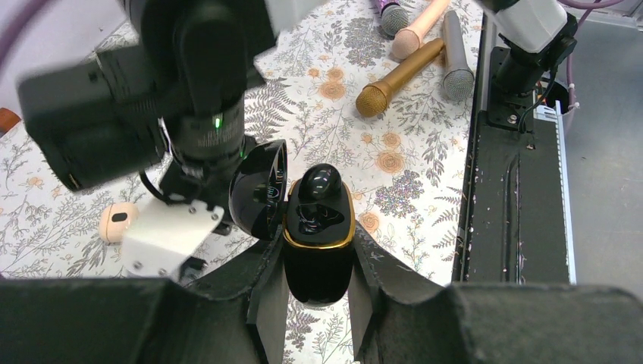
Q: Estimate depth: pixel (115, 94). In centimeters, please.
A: 17.6 cm
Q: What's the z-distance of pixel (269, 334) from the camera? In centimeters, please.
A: 8.3 cm
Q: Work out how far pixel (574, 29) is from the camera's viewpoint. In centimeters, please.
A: 44.9 cm
